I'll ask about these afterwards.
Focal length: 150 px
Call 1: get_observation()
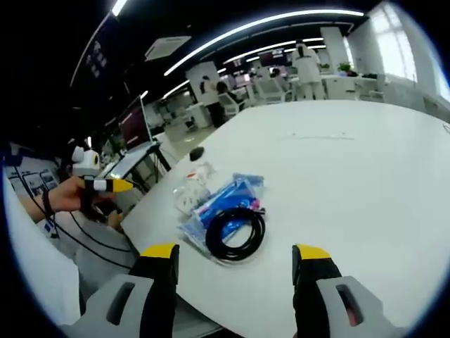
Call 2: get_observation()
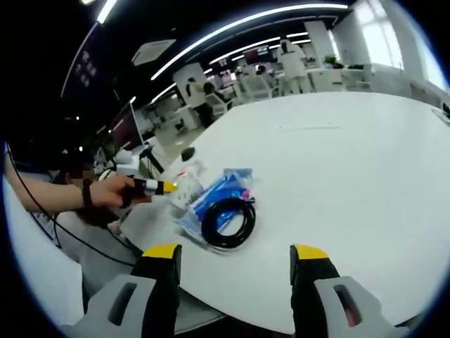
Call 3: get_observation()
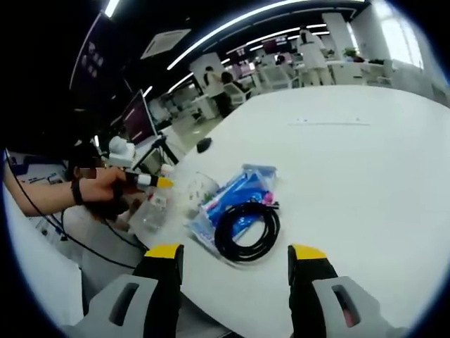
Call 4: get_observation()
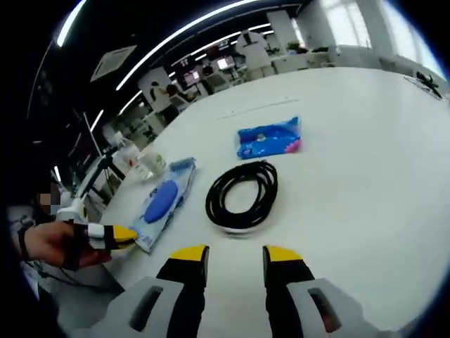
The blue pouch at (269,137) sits 11.3 inches from the camera.
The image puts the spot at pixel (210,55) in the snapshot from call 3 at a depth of 130.9 inches.
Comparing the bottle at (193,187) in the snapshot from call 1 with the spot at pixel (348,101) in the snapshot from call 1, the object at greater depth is the spot at pixel (348,101) in the snapshot from call 1.
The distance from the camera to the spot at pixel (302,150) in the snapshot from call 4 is 9.4 inches.
